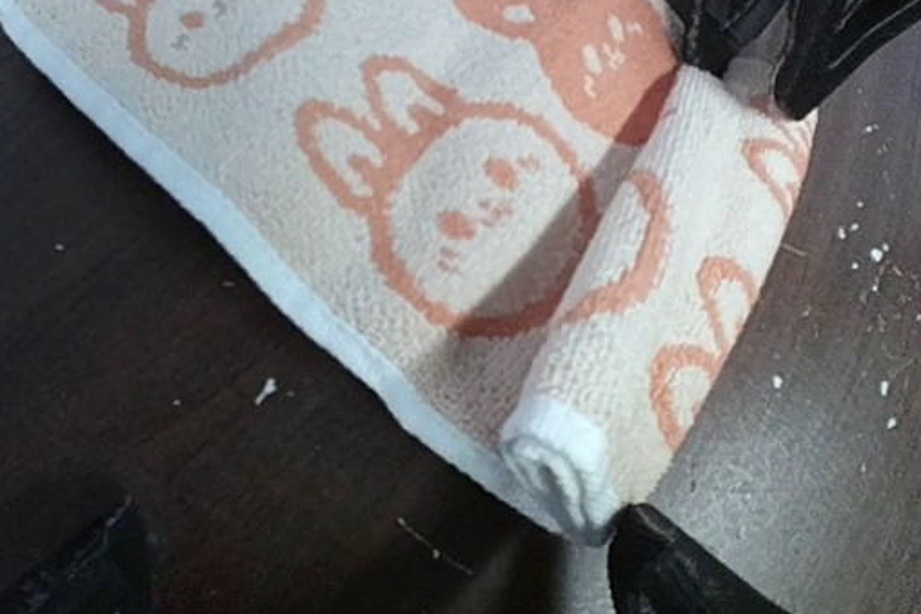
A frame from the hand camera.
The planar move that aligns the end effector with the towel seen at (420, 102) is 8mm to the right and 59mm up.
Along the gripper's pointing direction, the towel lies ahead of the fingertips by 63mm.
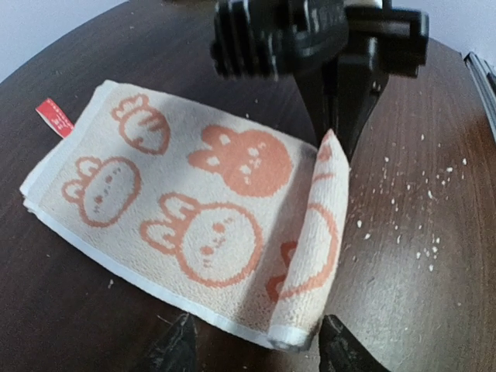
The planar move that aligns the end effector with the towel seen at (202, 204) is 32mm to the left and 19mm up.
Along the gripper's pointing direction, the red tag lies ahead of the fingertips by 115mm.
